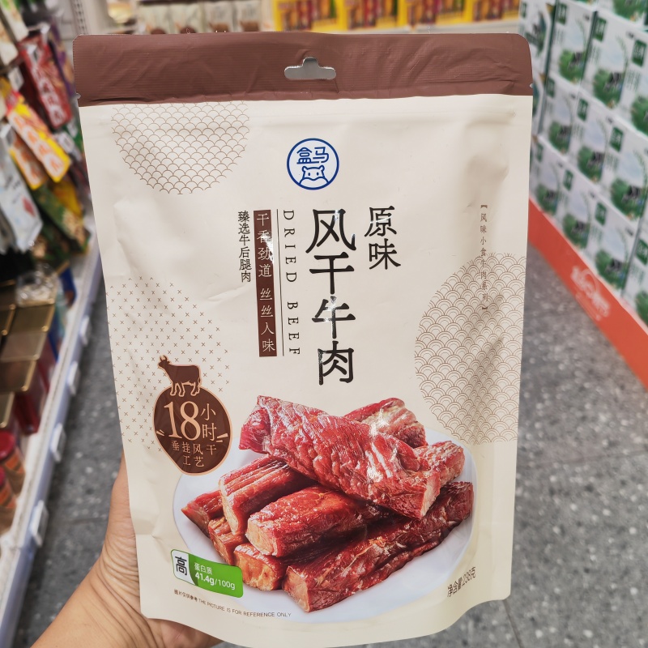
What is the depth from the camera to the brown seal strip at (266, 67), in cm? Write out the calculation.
Opposite edges: (75, 70), (531, 61)
True size across the view: about 20.7 cm
Size in the image = sqrt((531 - 75)^2 + (70 - 61)^2) = 456 px
Focal length: about 670 px
Distance from the camera = focal length * true size / size in the image = 670 * 20.7 / 456 = 30.4 cm
